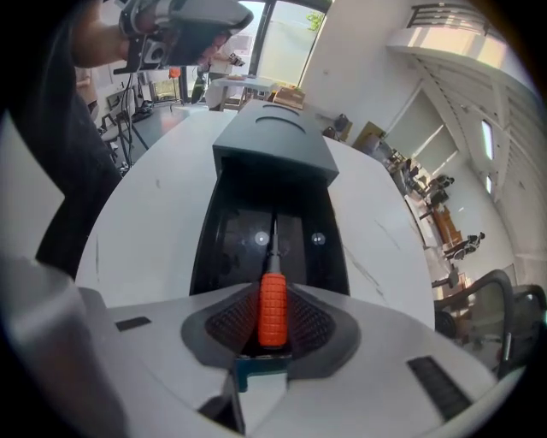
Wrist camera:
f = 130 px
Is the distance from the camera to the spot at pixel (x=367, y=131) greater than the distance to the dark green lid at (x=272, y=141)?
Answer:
Yes.
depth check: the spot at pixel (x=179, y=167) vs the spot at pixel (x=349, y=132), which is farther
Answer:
spot at pixel (x=349, y=132)
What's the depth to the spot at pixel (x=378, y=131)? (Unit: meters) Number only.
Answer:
2.29
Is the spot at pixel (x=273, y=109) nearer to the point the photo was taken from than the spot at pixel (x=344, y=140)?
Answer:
Yes.
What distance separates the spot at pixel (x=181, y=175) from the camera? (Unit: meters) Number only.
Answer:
0.18
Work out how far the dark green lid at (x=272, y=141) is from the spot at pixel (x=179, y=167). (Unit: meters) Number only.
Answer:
0.17
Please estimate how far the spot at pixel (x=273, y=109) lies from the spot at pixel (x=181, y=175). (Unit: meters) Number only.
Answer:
0.23
